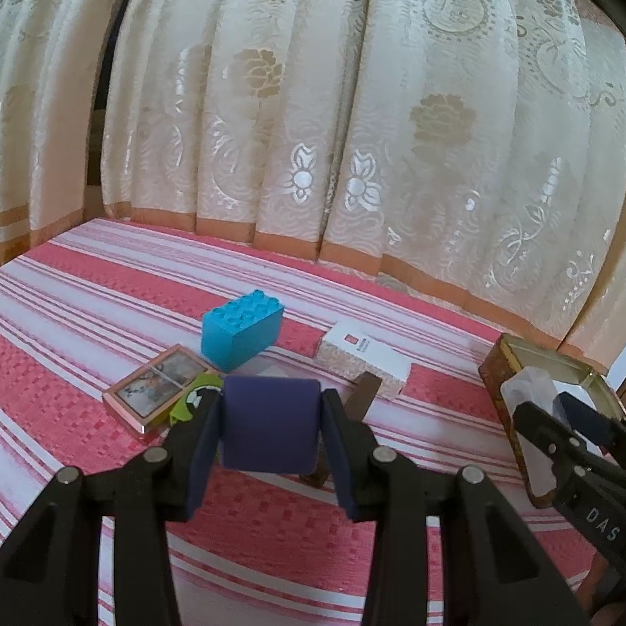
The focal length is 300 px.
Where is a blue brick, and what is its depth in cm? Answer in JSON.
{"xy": [242, 328], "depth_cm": 21.5}
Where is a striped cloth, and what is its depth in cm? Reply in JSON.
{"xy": [274, 537], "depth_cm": 13.1}
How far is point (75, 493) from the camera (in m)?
0.055
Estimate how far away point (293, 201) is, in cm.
38.7
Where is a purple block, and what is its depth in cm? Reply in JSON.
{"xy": [272, 417], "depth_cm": 11.1}
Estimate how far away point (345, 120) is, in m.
0.304
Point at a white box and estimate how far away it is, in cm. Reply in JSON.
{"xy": [348, 352], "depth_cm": 23.2}
